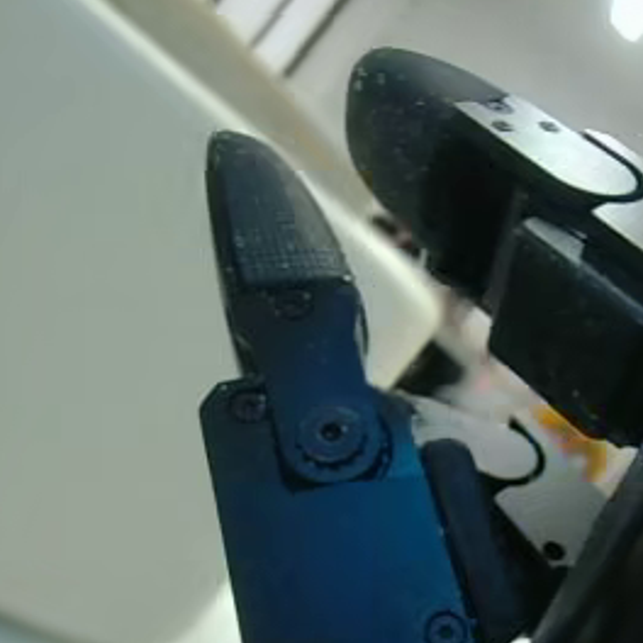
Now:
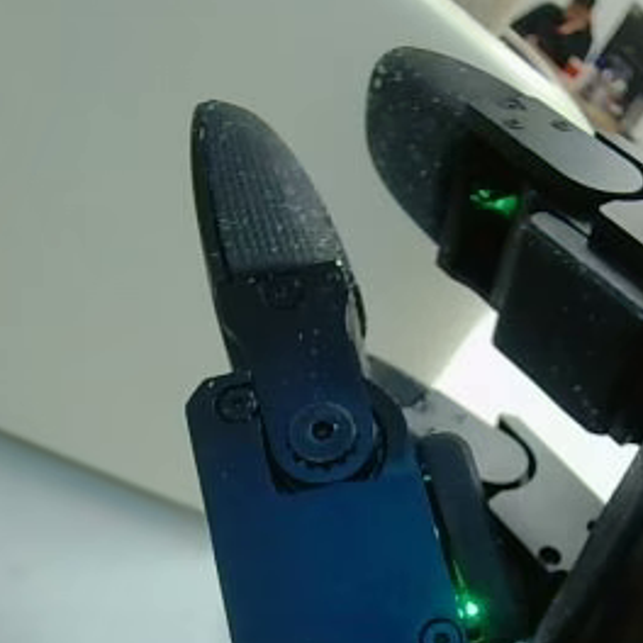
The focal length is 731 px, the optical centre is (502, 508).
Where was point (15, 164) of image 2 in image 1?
out of view
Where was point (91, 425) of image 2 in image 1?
out of view
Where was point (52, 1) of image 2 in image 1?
out of view
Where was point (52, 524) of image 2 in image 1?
out of view
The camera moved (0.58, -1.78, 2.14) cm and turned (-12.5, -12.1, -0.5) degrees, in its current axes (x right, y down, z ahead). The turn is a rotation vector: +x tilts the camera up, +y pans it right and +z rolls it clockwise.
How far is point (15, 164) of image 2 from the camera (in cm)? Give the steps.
Same point in image 1: out of view, so can't triangulate
Estimated depth ≈ 16.5 cm
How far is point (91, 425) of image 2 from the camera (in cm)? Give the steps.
Same point in image 1: out of view, so can't triangulate
Estimated depth ≈ 20.6 cm
